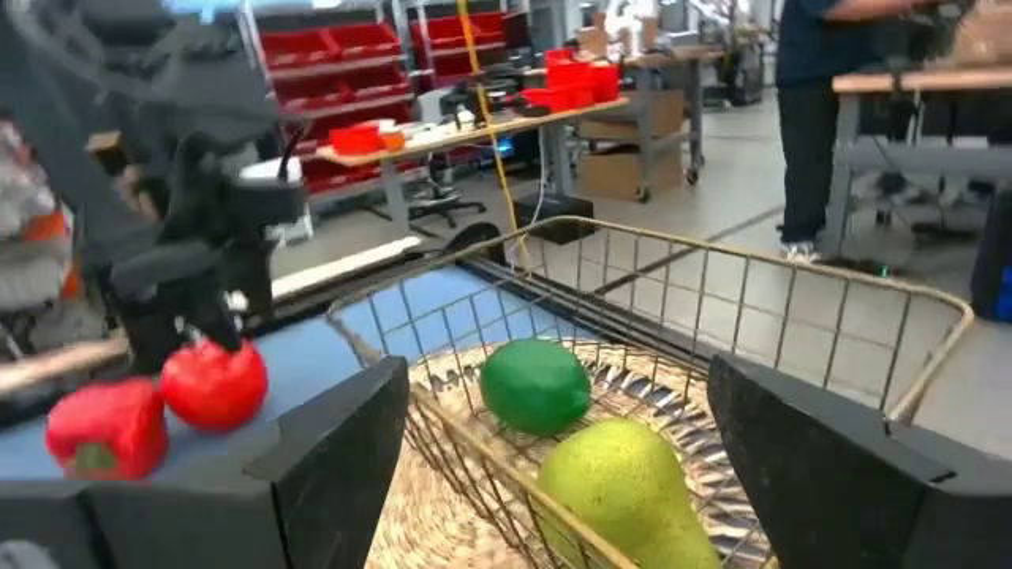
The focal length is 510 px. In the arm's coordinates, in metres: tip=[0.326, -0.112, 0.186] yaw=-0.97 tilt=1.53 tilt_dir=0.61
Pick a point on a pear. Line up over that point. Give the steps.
Pear: at (623, 473)
Spot straight below the gripper: below the picture
Error right in the picture ≈ 0.025 m
Error up in the picture ≈ 0.091 m
Picture right, in the arm's axes = (cos(yaw), sin(yaw)) = (cos(-0.97), sin(-0.97)) = (0.565, -0.825)
Picture up, in the arm's axes = (-sin(yaw), cos(yaw)) = (0.825, 0.565)
Move = error right × picture right + error up × picture up = 0.025 × (0.565, -0.825) + 0.091 × (0.825, 0.565) = (0.089, 0.031) m
New position = tip + move = (0.326, -0.112) + (0.089, 0.031) = (0.415, -0.081) m
Distance to move = √(0.089² + 0.031²) = 0.094 m
Lined up already (within 0.02 m)? 0.094 ≥ 0.02, so no
